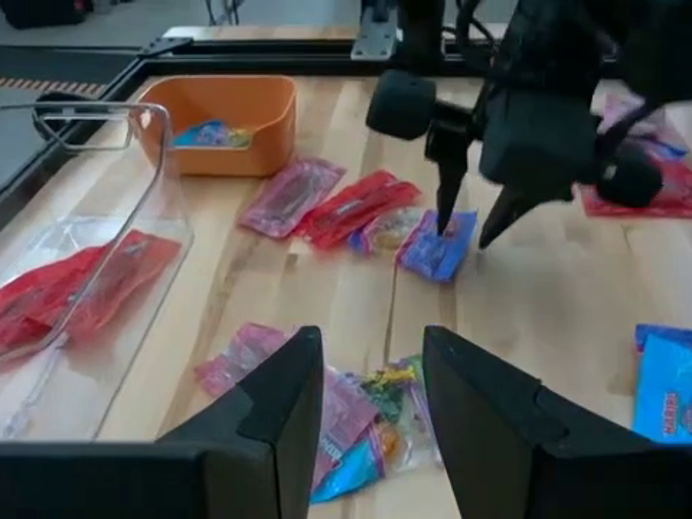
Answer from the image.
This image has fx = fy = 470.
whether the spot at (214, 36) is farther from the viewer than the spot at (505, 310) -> Yes.
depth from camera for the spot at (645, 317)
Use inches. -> 12.4 inches.
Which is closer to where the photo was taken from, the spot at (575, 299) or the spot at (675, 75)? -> The spot at (675, 75).
